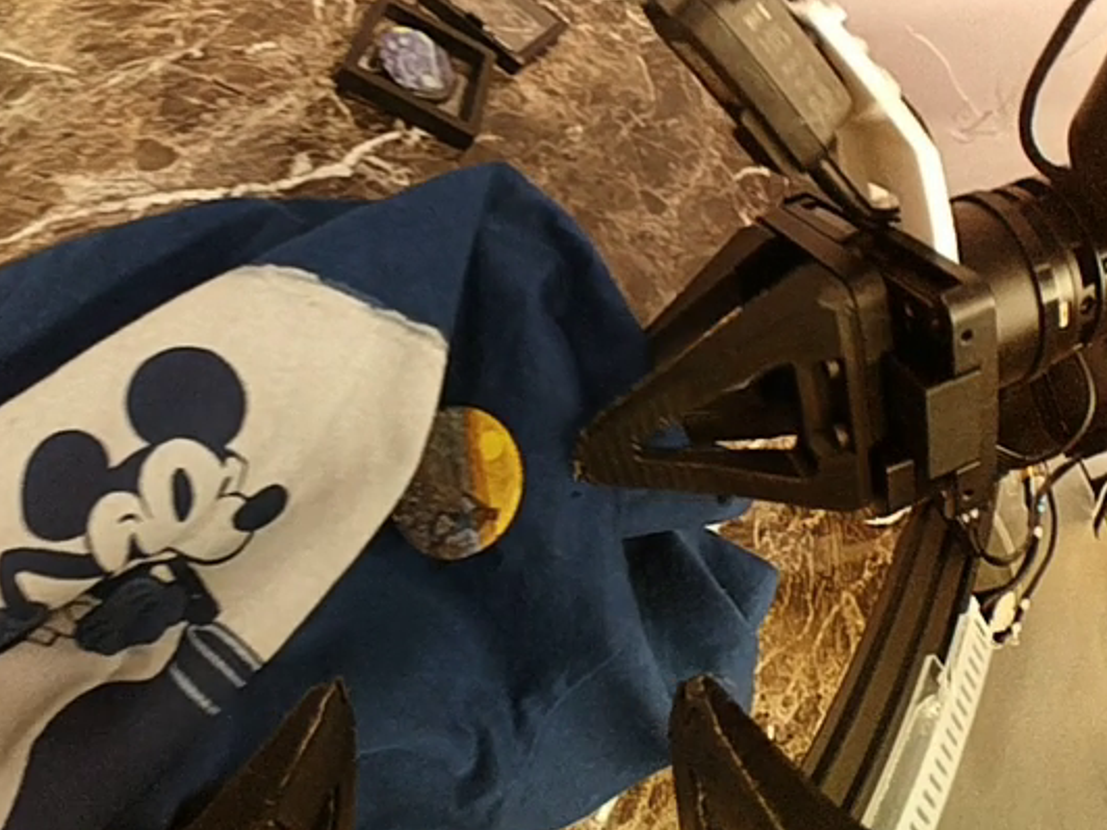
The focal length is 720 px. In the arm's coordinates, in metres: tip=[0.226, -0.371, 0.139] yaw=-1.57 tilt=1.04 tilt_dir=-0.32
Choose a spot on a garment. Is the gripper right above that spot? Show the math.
Garment: pixel (125, 452)
Spot straight below the gripper: (295, 723)
Gap right in the picture ≈ -0.059 m
Gap up in the picture ≈ 0.053 m
Picture right, in the arm's axes = (cos(yaw), sin(yaw)) = (cos(-1.57), sin(-1.57)) = (0.001, -1.000)
Picture up, in the arm's axes = (-sin(yaw), cos(yaw)) = (1.000, 0.001)
Move = gap right × picture right + gap up × picture up = -0.059 × (0.001, -1.000) + 0.053 × (1.000, 0.001) = (0.053, 0.059) m
New position = tip + move = (0.226, -0.371) + (0.053, 0.059) = (0.279, -0.312) m
Length of the move = √(0.053² + 0.059²) = 0.079 m
Lined up (within 0.02 m)? 0.079 ≥ 0.02, so no
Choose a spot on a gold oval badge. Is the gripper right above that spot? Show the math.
Gold oval badge: pixel (458, 504)
Spot straight below the gripper: (295, 723)
Gap right in the picture ≈ 0.028 m
Gap up in the picture ≈ 0.061 m
Picture right, in the arm's axes = (cos(yaw), sin(yaw)) = (cos(-1.57), sin(-1.57)) = (0.001, -1.000)
Picture up, in the arm's axes = (-sin(yaw), cos(yaw)) = (1.000, 0.001)
Move = gap right × picture right + gap up × picture up = 0.028 × (0.001, -1.000) + 0.061 × (1.000, 0.001) = (0.061, -0.028) m
New position = tip + move = (0.226, -0.371) + (0.061, -0.028) = (0.287, -0.399) m
Length of the move = √(0.061² + (-0.028)²) = 0.067 m
Lined up (within 0.02 m)? 0.067 ≥ 0.02, so no
